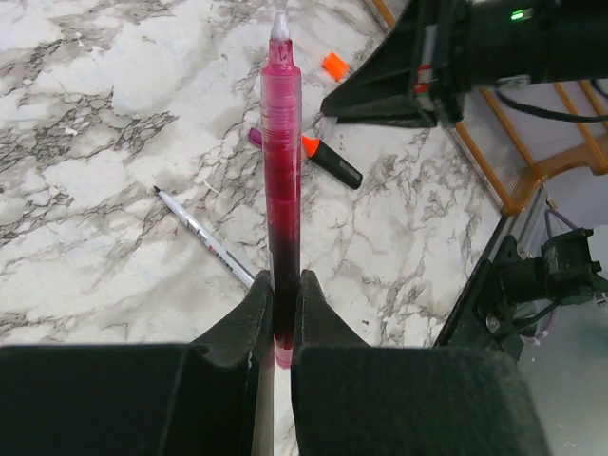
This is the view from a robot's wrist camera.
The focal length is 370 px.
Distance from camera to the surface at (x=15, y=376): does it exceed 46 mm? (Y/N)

N

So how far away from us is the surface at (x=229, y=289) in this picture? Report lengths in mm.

330

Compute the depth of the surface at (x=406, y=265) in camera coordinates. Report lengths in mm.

473

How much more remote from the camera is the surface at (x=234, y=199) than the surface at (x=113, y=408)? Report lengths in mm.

329

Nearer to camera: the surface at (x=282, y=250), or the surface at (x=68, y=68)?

surface at (x=282, y=250)

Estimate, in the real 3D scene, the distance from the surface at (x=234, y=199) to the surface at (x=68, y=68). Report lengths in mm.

173

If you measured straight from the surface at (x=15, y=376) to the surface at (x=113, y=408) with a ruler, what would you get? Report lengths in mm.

10

